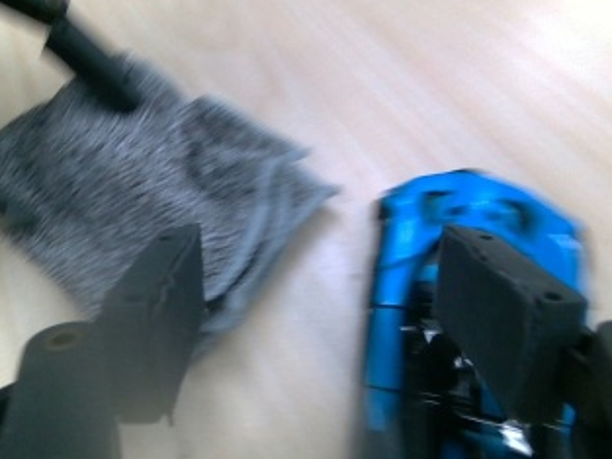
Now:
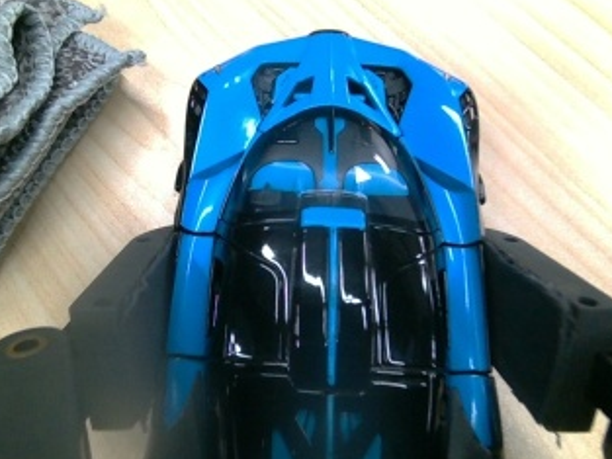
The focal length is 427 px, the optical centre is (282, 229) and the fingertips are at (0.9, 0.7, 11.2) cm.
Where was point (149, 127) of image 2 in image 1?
[344, 235]
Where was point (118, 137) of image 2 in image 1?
[324, 243]
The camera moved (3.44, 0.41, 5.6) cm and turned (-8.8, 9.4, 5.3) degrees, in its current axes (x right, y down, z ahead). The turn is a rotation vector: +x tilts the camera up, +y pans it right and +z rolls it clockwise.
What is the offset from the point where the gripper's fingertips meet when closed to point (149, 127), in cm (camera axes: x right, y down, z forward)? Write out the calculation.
In image 1: (344, 235)
Lens distortion: small
Corrected for the turn = (344, 235) rotated by (8.8, -9.4, -5.3) degrees = (271, 167)
Parallax in x = 271 - 149 = 122 px
Pixels from centre = 271 - 282 = -11 px
Depth = (focal length * move right - pixels from centre * move ahead) / parallax = (427 * 3.44 - (-11) * 5.6) / 122 = (1468.88 - (-61.6)) / 122 = 1530.48 / 122 = 12.5 cm
Right of the camera = (x - centre x) * depth / focal length = (149 - 282) * 12.5 / 427 = -3.9 cm
Down from the camera = (y - centre y) * depth / focal length = (127 - 229) * 12.5 / 427 = -3.0 cm
Offset = (right, down, depth) - fingertips = (-3.9, -3.0, 12.5) - (0.9, 0.7, 11.2) = (-4.8, -3.7, 1.3) cm
If I closed now, would that point be between the fingertips? no
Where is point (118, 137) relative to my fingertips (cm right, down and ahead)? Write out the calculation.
In image 1: (324, 243)
Lens distortion: small
Corrected for the turn = (324, 243) rotated by (8.8, -9.4, -5.3) degrees = (252, 176)
Parallax in x = 252 - 118 = 134 px
Pixels from centre = 252 - 282 = -30 px
Depth = (focal length * move right - pixels from centre * move ahead) / parallax = (427 * 3.44 - (-30) * 5.6) / 134 = (1468.88 - (-168)) / 134 = 1636.88 / 134 = 12.2 cm
Right of the camera = (x - centre x) * depth / focal length = (118 - 282) * 12.2 / 427 = -4.7 cm
Down from the camera = (y - centre y) * depth / focal length = (137 - 229) * 12.2 / 427 = -2.6 cm
Offset = (right, down, depth) - fingertips = (-4.7, -2.6, 12.2) - (0.9, 0.7, 11.2) = (-5.6, -3.3, 1.0) cm
If I closed now, would that point be between the fingertips? no
